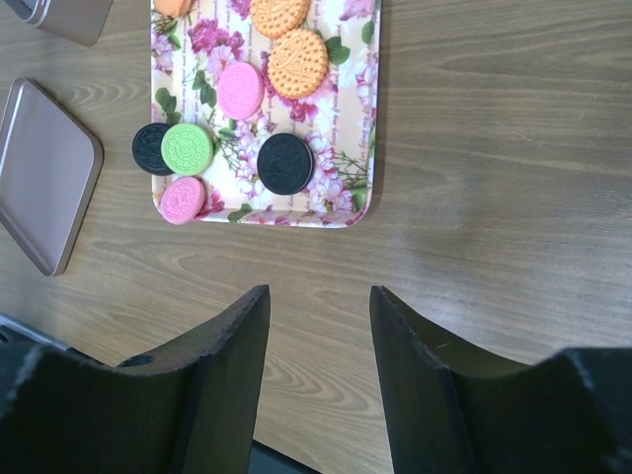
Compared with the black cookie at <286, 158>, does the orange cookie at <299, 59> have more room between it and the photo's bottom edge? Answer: yes
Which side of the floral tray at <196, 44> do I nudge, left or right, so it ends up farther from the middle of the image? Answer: right
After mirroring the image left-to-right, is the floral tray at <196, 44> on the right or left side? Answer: right
